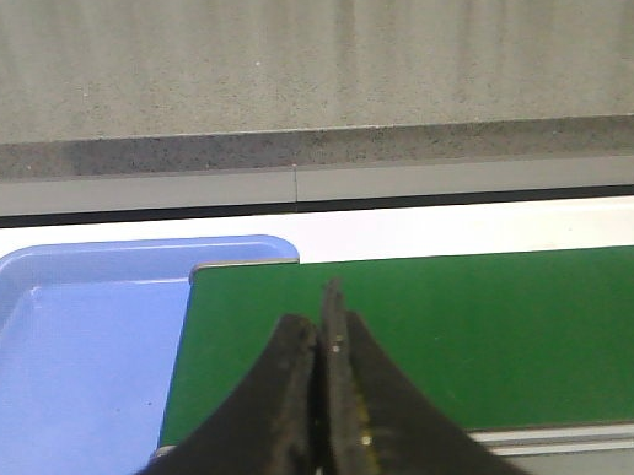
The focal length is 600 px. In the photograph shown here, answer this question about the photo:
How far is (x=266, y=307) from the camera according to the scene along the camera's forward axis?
405 millimetres

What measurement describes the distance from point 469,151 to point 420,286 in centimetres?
22.6

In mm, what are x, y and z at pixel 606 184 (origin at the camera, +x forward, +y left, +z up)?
(630, -301, 55)

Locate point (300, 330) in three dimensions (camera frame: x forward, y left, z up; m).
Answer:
(0.107, 0.003, -0.016)

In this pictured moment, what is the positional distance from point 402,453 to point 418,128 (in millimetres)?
526

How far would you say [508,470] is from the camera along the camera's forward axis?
0.219 ft

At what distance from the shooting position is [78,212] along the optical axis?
2.042ft

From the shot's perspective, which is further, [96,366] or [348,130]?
[348,130]

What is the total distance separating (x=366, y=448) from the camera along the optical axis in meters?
0.072

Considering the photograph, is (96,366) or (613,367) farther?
(96,366)

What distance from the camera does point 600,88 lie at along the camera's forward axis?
61.1cm

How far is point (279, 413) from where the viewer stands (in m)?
0.081

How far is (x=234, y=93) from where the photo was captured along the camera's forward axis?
0.648 metres

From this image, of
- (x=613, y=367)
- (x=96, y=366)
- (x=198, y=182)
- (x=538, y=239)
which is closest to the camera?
(x=613, y=367)

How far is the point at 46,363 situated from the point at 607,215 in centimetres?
52.0

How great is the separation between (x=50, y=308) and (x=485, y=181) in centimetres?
42.9

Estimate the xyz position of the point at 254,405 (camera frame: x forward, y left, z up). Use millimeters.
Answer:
(83, 8, -23)

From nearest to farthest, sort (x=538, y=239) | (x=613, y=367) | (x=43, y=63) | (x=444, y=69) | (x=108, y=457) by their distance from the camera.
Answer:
(x=613, y=367), (x=108, y=457), (x=538, y=239), (x=444, y=69), (x=43, y=63)

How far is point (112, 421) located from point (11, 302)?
16.7 centimetres

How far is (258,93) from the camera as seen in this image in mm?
646

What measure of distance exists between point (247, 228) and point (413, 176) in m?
0.177

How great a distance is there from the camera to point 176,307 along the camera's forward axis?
506 mm
